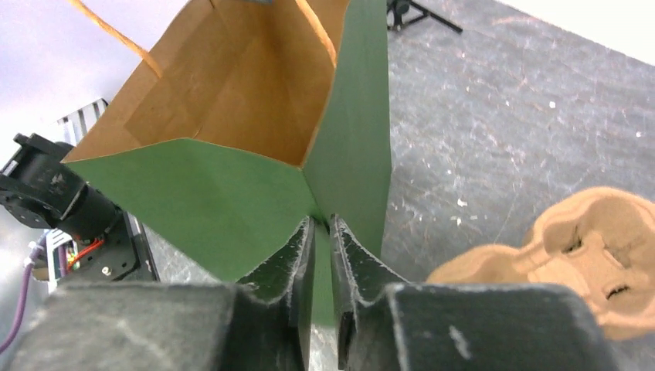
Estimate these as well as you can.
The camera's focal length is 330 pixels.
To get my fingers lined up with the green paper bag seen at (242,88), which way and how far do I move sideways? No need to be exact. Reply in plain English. Something like 64 millimeters left.
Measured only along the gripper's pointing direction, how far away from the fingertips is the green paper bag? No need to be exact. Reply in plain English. It's 143 millimeters.
